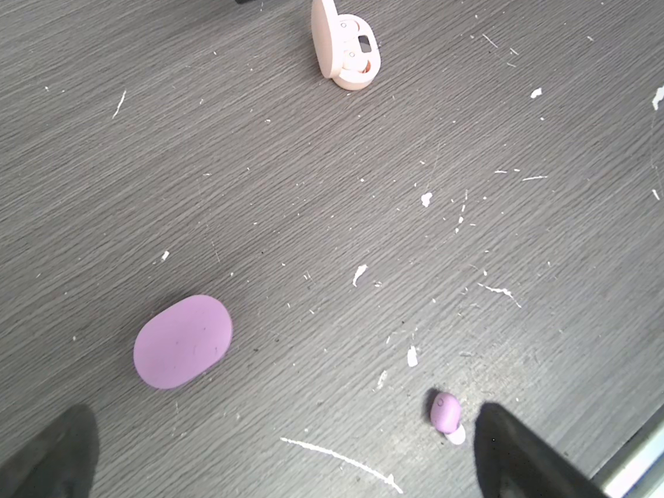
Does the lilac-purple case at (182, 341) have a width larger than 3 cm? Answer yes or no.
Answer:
Yes.
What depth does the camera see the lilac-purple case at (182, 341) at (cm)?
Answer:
23.0 cm.
